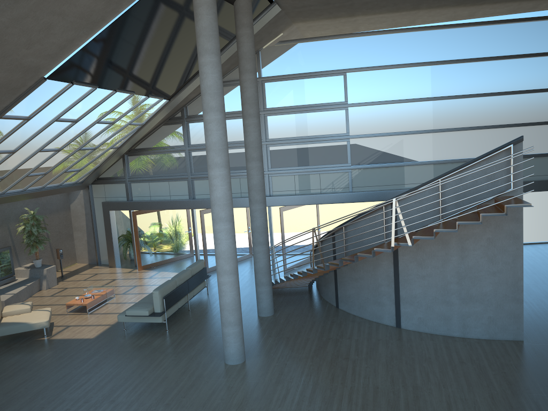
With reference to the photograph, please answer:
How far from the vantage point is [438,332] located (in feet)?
29.5

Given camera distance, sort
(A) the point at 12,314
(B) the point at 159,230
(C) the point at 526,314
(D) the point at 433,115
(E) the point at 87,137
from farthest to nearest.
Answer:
(B) the point at 159,230
(D) the point at 433,115
(E) the point at 87,137
(A) the point at 12,314
(C) the point at 526,314

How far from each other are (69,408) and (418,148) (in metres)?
10.7

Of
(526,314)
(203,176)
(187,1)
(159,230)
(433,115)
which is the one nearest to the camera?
(187,1)

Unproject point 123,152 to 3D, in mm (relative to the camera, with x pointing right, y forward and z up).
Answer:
(-4809, 15150, 1683)

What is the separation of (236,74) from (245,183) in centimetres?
325

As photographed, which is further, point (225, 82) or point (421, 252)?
point (225, 82)

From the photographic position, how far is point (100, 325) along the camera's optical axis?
10805mm

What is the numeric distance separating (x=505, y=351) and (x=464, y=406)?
2.06 metres

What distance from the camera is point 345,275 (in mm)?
10403

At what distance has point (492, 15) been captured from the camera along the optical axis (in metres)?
14.0

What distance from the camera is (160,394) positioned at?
752 cm

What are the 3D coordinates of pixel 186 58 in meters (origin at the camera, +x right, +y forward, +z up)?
(-2.05, 11.14, 3.46)

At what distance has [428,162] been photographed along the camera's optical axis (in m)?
13.5

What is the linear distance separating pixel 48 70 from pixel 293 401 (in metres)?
6.86

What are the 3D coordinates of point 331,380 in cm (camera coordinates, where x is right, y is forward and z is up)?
(92, 756, -279)

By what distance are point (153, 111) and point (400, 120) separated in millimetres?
6954

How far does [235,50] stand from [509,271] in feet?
27.3

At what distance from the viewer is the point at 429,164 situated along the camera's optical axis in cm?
1350

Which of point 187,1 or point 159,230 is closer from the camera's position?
point 187,1

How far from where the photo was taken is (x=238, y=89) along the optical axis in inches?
556

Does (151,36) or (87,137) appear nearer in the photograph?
(151,36)

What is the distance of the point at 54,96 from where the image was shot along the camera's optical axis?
921 centimetres
